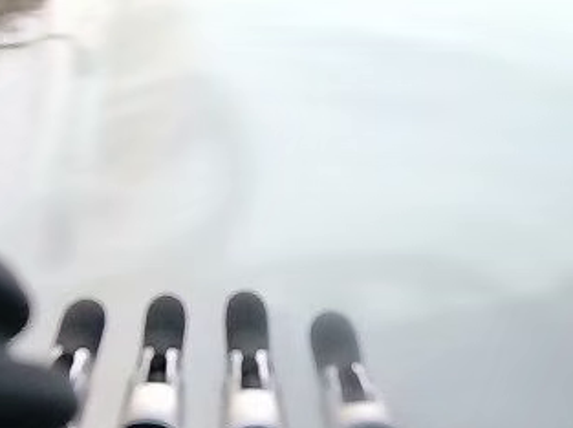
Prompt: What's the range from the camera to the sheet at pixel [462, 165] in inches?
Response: 12.3

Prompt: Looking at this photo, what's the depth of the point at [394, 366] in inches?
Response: 9.7

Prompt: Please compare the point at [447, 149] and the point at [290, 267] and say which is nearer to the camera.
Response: point at [290, 267]

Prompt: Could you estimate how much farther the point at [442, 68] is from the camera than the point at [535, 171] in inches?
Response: 2.7

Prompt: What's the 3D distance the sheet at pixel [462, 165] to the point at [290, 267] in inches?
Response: 4.1

